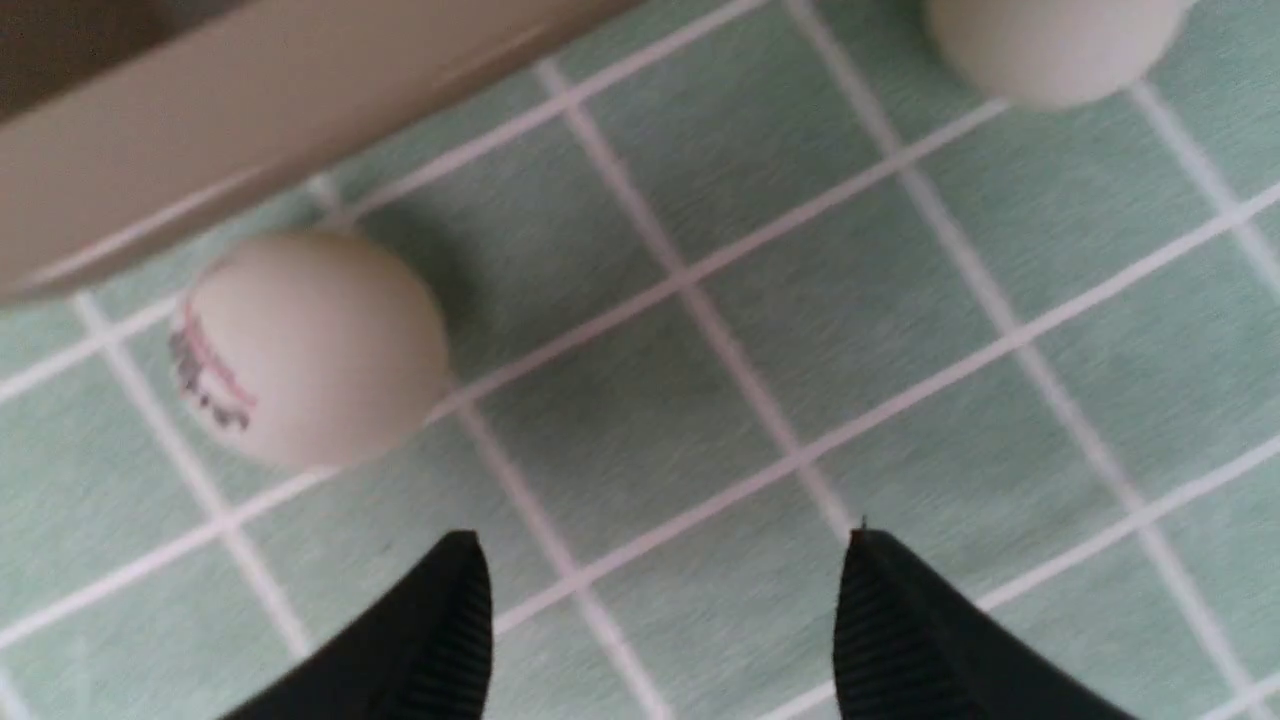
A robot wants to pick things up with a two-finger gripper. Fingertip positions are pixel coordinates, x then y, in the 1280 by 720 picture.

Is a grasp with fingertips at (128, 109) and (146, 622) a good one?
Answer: No

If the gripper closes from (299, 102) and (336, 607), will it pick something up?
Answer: Yes

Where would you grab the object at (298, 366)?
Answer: [[259, 524], [374, 178]]

